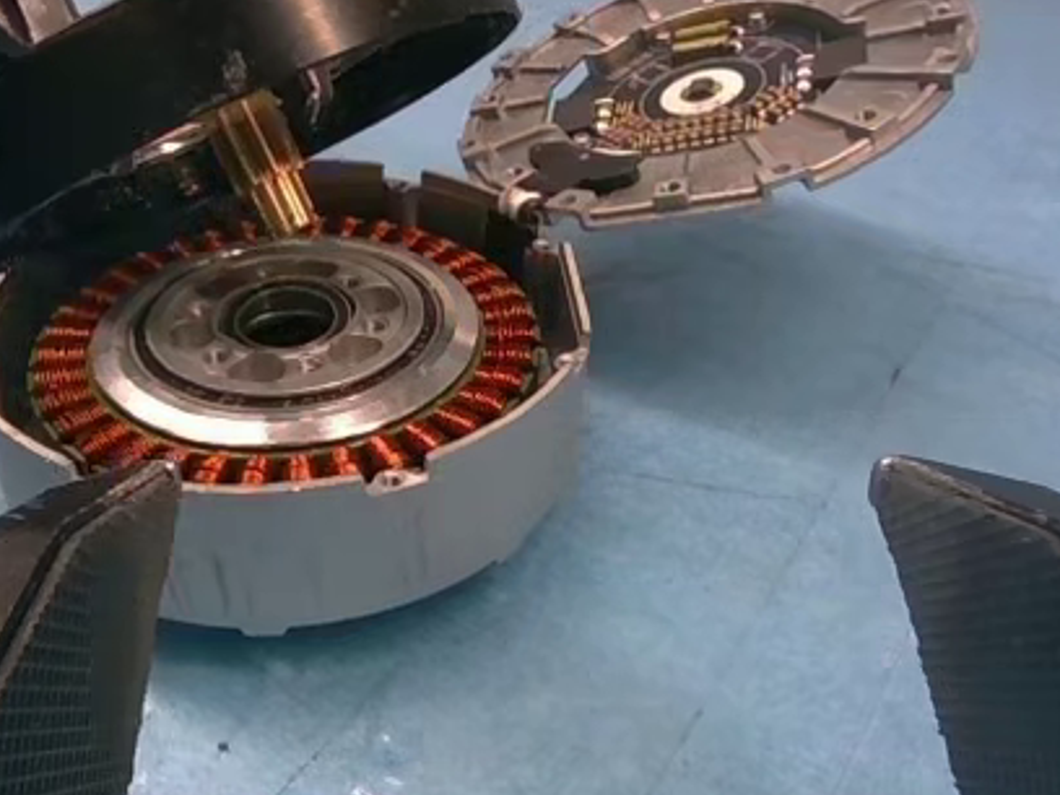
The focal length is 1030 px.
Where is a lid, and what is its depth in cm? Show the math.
Pixel: (739, 79)
Opposite edges: (461, 145), (972, 24)
Size in the image = sqrt((972 - 461)**2 + (145 - 24)**2) = 525 px
True size ~ 9.4 cm
Depth = focal length * true size / size in the image = 1030 * 9.4 / 525 = 18.4 cm
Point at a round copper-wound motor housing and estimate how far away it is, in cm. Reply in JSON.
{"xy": [281, 546], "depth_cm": 12.8}
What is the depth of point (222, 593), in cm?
13.3
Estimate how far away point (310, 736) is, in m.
0.137
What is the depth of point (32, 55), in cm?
13.2
